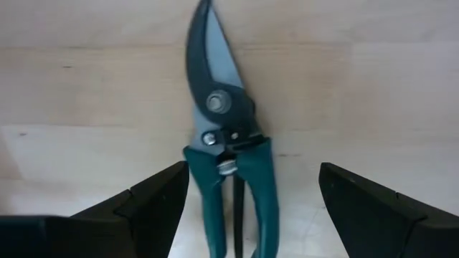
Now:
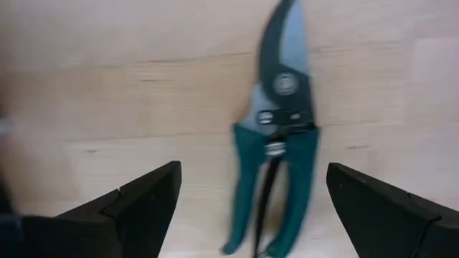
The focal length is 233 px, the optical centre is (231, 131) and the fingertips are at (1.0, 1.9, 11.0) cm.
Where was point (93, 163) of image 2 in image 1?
[26, 146]
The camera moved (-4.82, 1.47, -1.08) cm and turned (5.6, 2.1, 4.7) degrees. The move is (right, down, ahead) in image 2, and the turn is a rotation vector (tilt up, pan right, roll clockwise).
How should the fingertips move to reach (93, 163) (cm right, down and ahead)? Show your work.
Match in image 1: (26, 146)
Lens distortion: small
Without the rotation = (26, 146) rotated by (-5.6, -2.1, -4.7) degrees = (10, 188)
Disparity in x = 10 - 93 = -83 px
Pixels from centre = 10 - 231 = -221 px
Depth = (focal length * move right - pixels from centre * move ahead) / disparity = (233 * (-4.82) - (-221) * (-1.08)) / (-83) = (-1123.06 - 238.68) / (-83) = -1361.74 / (-83) = 16.4 cm
Right of the camera = (x - centre x) * depth / focal length = (93 - 231) * 16.4 / 233 = -9.7 cm
Down from the camera = (y - centre y) * depth / focal length = (163 - 131) * 16.4 / 233 = 2.3 cm
Offset = (right, down, depth) - fingertips = (-9.7, 2.3, 16.4) - (1.0, 1.9, 11.0) = (-10.7, 0.4, 5.4) cm
Would the fingertips close on that exact spot? no
